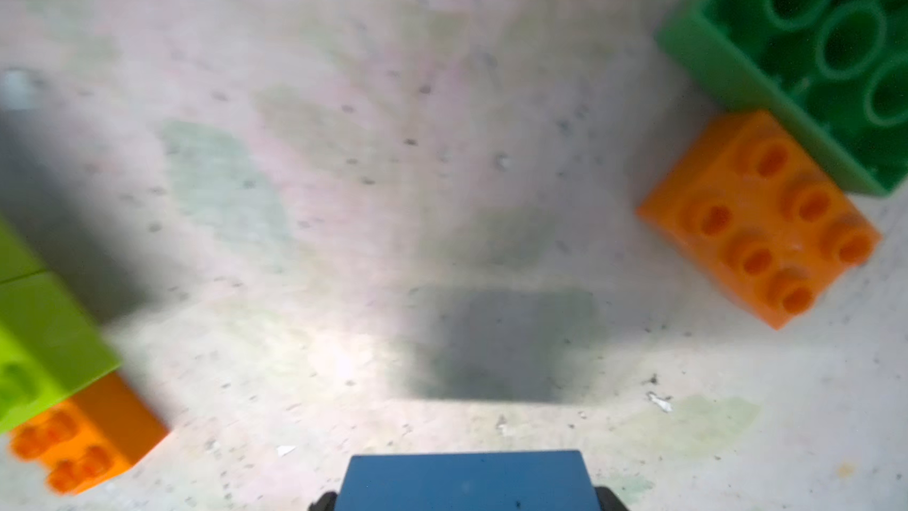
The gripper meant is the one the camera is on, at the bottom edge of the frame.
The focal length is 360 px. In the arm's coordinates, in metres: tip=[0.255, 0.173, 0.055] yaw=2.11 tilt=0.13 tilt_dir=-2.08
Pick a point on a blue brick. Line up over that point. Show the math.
Blue brick: at (467, 488)
Going straight down, the gripper lands at: (459, 503)
Offset right in the picture: about 0.002 m
Offset up in the picture: about 0.011 m
Picture right, in the arm's axes = (cos(yaw), sin(yaw)) = (cos(2.11), sin(2.11)) = (-0.513, 0.858)
Picture up, in the arm's axes = (-sin(yaw), cos(yaw)) = (-0.858, -0.513)
Move = offset right * picture right + offset up * picture up = 0.002 * (-0.513, 0.858) + 0.011 * (-0.858, -0.513) = (-0.010, -0.004) m
New position = tip + move = (0.255, 0.173) + (-0.010, -0.004) = (0.245, 0.169) m
Length of the move = sqrt((-0.010)^2 + (-0.004)^2) = 0.011 m
Lined up to begin with (within 0.02 m)? 0.011 < 0.02, so yes
